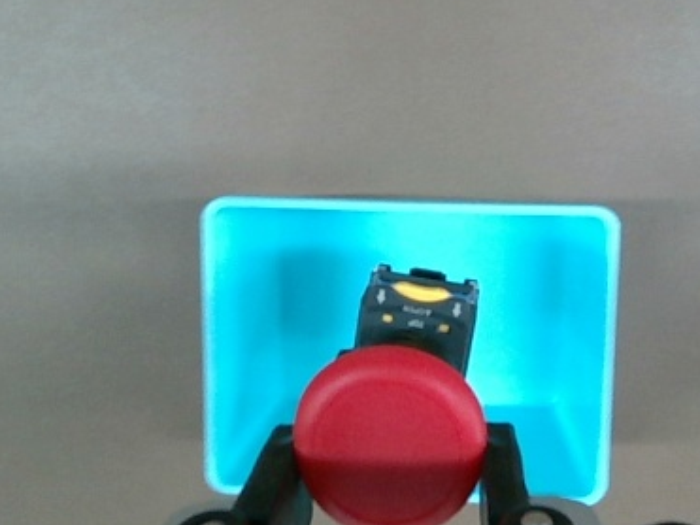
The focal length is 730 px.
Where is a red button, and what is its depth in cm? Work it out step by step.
Pixel: (389, 425)
Edges: (295, 440), (485, 440)
Span in the image = 485 − 295 = 190 px
Real span ≈ 3.7 cm
Distance = focal length × real span / span in the image = 730 × 3.7 / 190 = 14.2 cm
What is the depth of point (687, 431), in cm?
32.8
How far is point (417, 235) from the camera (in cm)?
32.0
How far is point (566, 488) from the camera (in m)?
0.27
